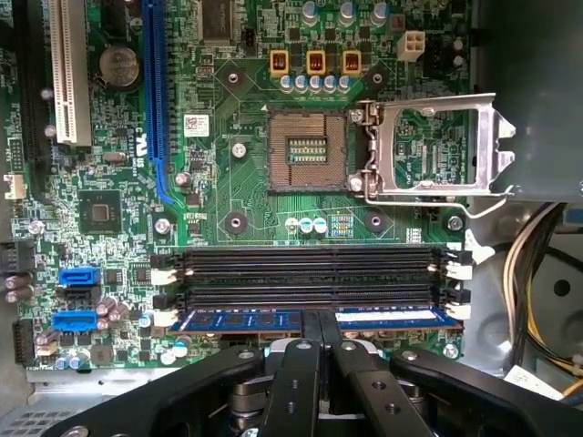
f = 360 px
Input: I'd like to know the distance between the ram seen at (266, 320) and the point at (297, 197). Answer in cm.
Output: 6.5
Input: I want to know how far the ram seen at (266, 320) is from the camera. Answer in cm.
Output: 17.9
Input: What's the depth of the point at (138, 55) in this frame (cm)?
Output: 18.1
Input: Please tell me the depth of the point at (297, 197) as seen from the camera. Answer in cm.
Output: 19.2
Input: Tell me if the point at (247, 256) is beyond 40 cm from the camera. Write 1 for yes and 0 for no.
Output: 0
Input: Camera distance of the point at (196, 244) (cm)?
Output: 19.3
